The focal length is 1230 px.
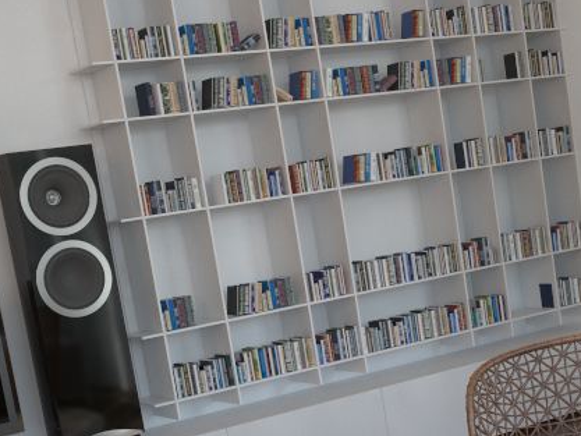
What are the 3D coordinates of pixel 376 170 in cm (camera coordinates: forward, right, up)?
(476, 33, 18)

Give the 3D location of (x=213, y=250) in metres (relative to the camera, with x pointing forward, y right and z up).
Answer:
(4.37, -0.26, -0.11)

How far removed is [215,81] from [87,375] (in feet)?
3.71

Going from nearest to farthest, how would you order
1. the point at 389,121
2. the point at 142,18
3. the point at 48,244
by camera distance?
the point at 48,244
the point at 142,18
the point at 389,121

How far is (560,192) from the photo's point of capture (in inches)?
209

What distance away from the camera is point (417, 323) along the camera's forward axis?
4.80 m

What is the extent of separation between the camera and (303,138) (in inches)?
189

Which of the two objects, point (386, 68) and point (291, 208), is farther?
point (386, 68)

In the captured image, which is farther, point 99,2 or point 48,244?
point 99,2

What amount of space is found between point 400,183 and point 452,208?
0.86 ft

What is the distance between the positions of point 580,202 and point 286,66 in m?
1.40

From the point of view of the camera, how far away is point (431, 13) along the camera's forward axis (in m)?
4.90

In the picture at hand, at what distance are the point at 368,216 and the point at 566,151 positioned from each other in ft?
3.03

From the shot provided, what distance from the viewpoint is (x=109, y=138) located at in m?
4.39

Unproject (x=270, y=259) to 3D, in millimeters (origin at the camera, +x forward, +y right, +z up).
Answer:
(4731, -73, -160)

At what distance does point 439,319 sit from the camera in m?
4.84

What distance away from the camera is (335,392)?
4.59m

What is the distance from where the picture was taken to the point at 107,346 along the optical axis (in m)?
4.06

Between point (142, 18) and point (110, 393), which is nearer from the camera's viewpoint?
point (110, 393)

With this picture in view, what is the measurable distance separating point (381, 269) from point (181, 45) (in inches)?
43.6

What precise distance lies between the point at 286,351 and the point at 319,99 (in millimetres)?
930

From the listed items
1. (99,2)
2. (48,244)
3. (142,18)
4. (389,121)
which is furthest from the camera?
(389,121)

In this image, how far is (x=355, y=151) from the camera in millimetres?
4939
